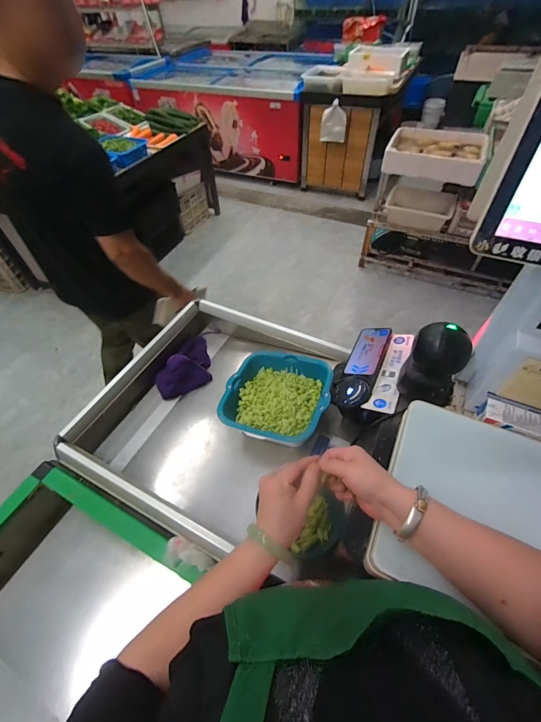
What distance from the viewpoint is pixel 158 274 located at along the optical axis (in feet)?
3.324

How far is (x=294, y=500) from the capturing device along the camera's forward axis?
40.8 cm

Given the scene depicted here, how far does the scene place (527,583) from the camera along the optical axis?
305 mm

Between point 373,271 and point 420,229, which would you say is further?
point 373,271

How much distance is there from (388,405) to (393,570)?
31.7 cm

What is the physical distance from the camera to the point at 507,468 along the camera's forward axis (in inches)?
18.24

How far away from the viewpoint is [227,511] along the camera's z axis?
66.1 centimetres

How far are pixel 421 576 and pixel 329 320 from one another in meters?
1.945

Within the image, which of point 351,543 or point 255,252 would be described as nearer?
point 351,543

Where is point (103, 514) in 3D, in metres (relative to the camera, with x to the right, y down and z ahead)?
(-0.348, 0.320, 0.671)

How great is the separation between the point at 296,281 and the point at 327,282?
0.244 meters

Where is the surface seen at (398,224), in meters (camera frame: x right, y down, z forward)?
(0.956, -1.023, 2.418)

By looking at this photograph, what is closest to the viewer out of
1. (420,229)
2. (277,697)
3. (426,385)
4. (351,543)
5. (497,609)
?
(277,697)

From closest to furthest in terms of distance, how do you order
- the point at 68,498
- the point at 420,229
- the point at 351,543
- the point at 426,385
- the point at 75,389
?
the point at 351,543 < the point at 426,385 < the point at 68,498 < the point at 75,389 < the point at 420,229

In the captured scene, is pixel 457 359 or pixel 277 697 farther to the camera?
pixel 457 359

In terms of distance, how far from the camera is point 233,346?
39.82 inches

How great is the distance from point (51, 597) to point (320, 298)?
2.087 meters

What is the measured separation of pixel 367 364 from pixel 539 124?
47.2cm

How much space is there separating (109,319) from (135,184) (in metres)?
1.455

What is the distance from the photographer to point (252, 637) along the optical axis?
24.7cm

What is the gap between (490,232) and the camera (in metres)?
0.378

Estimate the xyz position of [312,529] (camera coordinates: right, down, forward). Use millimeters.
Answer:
(78, 310, 592)

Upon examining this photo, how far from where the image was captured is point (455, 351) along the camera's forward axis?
0.548m
